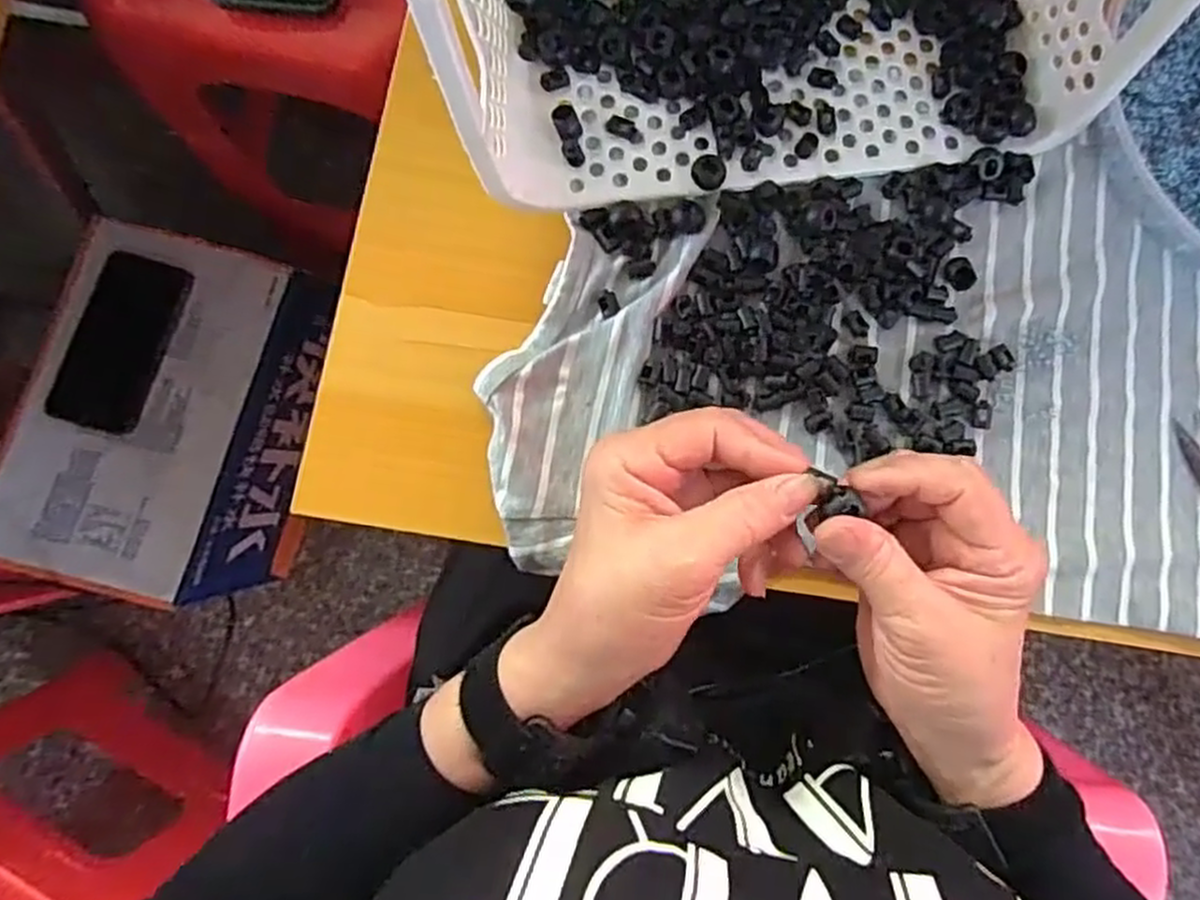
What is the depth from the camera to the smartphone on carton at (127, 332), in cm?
70.9
